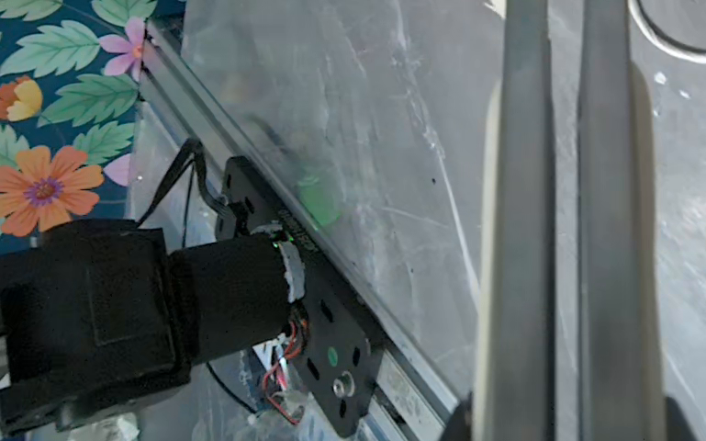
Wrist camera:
As for the surface at x=597, y=288 and the surface at x=219, y=229, the farther away is the surface at x=219, y=229.
From the camera's viewpoint, the farther of the surface at x=523, y=417 and the surface at x=301, y=263 is the surface at x=301, y=263.
The surface at x=648, y=281 appears at a camera distance of 7.5 centimeters.
Measured from the camera, the surface at x=471, y=16 is 28.0 centimeters away.
The z-distance from the camera to the surface at x=402, y=311 is 36.4 centimeters.
Between the surface at x=597, y=288 and the surface at x=301, y=263, the distance is 35.8 centimeters.
Between the surface at x=648, y=281 and the surface at x=523, y=417, the distance is 2.2 centimeters.
